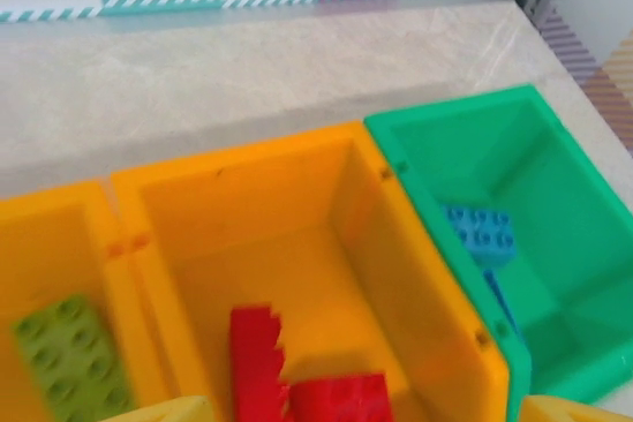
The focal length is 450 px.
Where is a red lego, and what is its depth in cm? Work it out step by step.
Pixel: (341, 409)
Edges: (294, 418), (389, 404)
Size in pixels = sqrt((389 - 294)^2 + (418 - 404)^2) = 96 px
True size: about 4.6 cm
Distance = focal length * true size / size in pixels = 450 * 4.6 / 96 = 21.6 cm
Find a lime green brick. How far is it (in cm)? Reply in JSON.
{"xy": [65, 343], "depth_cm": 19.9}
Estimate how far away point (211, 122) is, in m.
0.30
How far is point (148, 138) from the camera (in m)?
0.28
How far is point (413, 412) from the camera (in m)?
0.24
